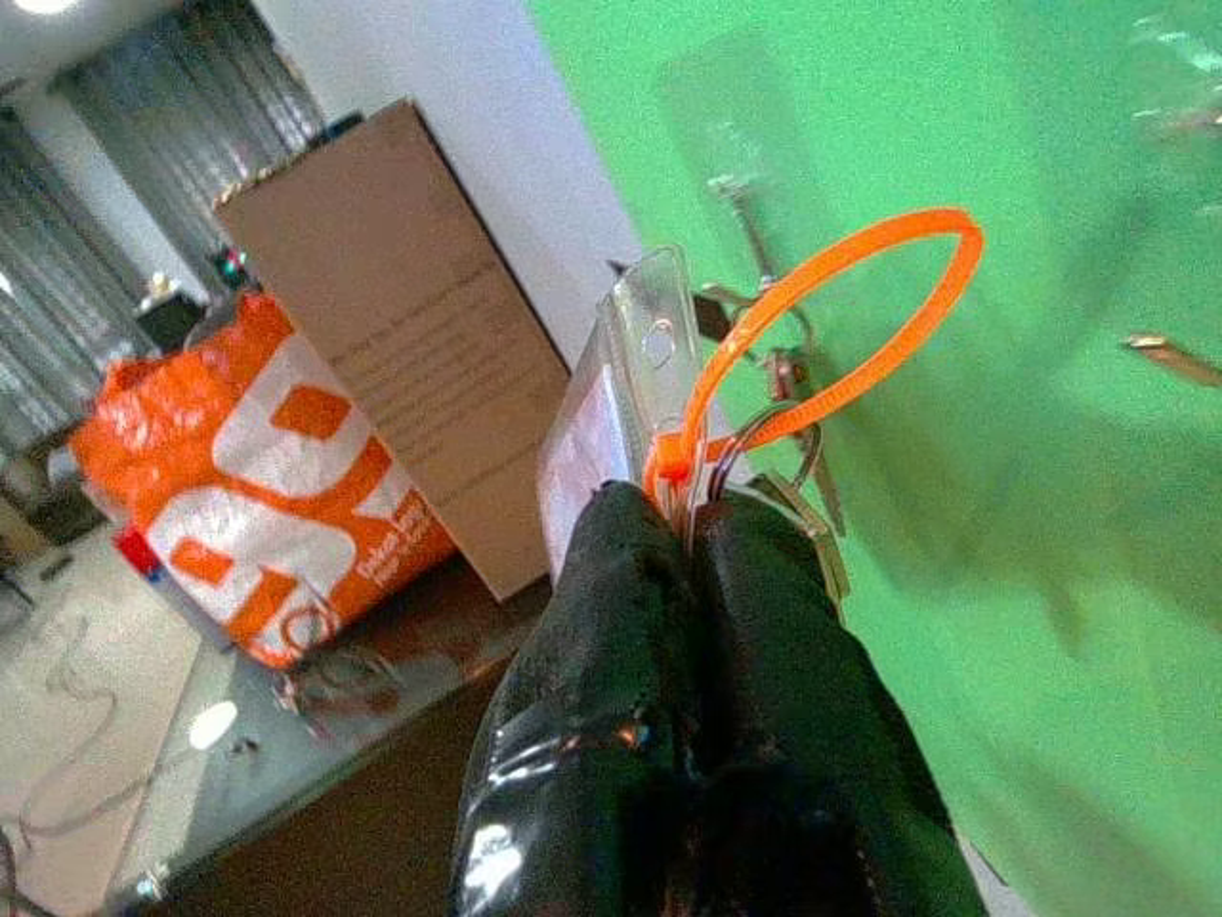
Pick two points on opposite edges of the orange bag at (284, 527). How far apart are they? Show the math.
Real span ~ 30.3 cm
Endpoints: (163, 360), (352, 619)
Span in the image = sqrt((352 - 163)**2 + (619 - 360)**2) = 321 px
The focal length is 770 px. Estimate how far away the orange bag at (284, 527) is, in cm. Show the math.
Distance from the camera = focal length * real span / span in the image = 770 * 30.3 / 321 = 72.7 cm
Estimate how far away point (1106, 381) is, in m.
0.095
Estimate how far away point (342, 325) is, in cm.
58.0
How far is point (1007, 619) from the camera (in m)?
0.155
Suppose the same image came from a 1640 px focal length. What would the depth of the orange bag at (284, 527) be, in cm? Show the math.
Distance from the camera = focal length * real span / span in the image = 1640 * 30.3 / 321 = 154.8 cm
